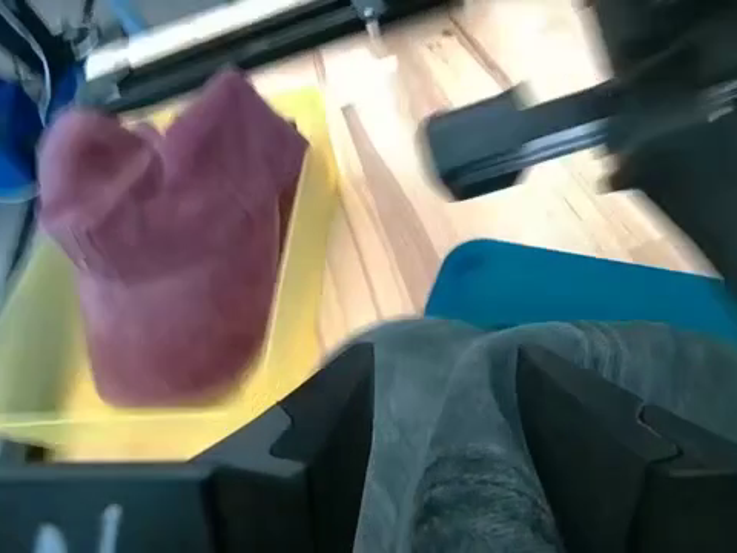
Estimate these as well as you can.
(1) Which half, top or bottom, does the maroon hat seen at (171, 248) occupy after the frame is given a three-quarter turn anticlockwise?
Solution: Top
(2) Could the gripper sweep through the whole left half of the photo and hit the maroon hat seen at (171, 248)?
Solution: Yes
